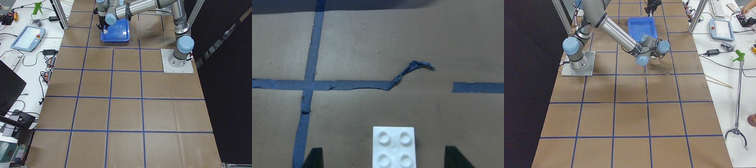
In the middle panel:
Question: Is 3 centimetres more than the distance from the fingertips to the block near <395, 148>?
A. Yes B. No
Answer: A

